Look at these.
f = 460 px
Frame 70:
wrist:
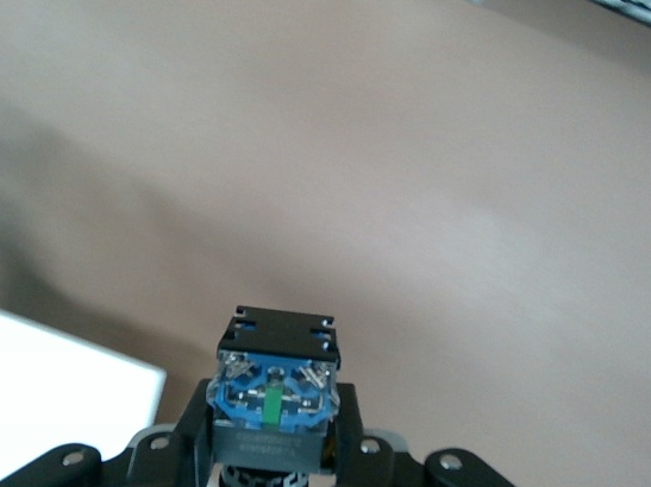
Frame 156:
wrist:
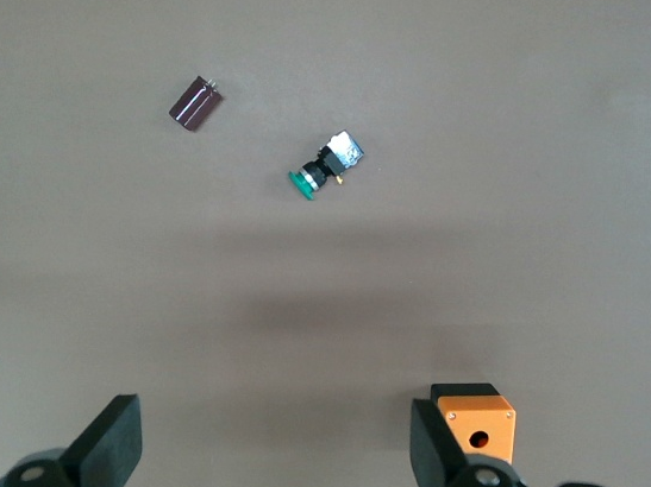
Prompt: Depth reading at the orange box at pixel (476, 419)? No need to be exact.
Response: 20 inches

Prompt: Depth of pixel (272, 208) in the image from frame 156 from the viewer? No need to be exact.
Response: 20 inches

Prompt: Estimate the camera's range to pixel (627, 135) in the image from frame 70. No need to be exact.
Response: 16 inches

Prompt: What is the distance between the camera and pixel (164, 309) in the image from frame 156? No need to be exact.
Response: 21 inches

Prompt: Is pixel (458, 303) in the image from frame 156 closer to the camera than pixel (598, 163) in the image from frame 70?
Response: no

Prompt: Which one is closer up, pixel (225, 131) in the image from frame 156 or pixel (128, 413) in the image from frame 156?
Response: pixel (128, 413) in the image from frame 156

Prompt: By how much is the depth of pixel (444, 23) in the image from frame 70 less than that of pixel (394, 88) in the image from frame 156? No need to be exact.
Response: 3 inches

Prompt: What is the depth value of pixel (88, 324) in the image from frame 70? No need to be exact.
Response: 19 inches

